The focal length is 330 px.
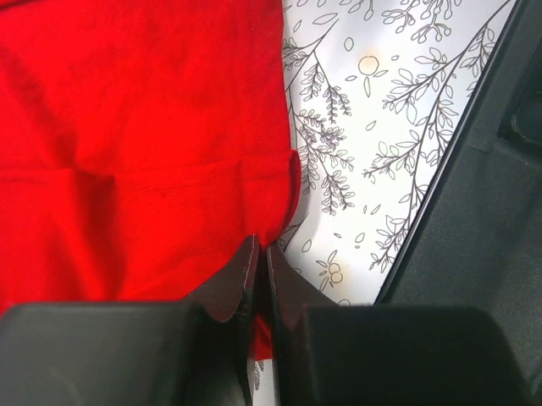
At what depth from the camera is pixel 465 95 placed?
0.460 feet

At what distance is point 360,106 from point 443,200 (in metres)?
0.05

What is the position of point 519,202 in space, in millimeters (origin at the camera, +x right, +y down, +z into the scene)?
(104, -1, 134)

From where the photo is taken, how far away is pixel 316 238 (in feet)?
0.49

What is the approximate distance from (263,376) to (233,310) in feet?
0.31

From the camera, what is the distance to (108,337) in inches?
1.21

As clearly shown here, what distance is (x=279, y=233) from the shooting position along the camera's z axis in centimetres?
14.7

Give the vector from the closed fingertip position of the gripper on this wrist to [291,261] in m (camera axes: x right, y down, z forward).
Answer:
(0.014, 0.007, 0.002)

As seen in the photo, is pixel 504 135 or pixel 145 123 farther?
pixel 145 123

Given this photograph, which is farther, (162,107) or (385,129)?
(162,107)

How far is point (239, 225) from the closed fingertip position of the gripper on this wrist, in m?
0.01

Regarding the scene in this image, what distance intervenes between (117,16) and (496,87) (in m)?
0.19

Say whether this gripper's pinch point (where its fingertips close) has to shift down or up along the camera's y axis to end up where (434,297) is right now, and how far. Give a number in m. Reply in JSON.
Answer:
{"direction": "down", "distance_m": 0.020}

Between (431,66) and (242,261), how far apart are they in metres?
0.12

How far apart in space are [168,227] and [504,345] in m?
0.15

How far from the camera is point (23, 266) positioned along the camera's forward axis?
177mm

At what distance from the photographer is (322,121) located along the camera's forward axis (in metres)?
0.15

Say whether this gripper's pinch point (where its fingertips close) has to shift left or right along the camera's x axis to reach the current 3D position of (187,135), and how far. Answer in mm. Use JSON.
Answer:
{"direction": "left", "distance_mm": 36}

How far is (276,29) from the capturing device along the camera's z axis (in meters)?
0.16

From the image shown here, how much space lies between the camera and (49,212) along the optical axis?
176 mm

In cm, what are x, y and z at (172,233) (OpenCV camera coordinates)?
(-4.5, 1.3, 16.1)

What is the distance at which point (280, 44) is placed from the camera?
156 mm

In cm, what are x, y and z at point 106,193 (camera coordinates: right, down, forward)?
(-8.2, -0.7, 17.1)

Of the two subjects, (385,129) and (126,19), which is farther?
(126,19)

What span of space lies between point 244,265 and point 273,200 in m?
0.05
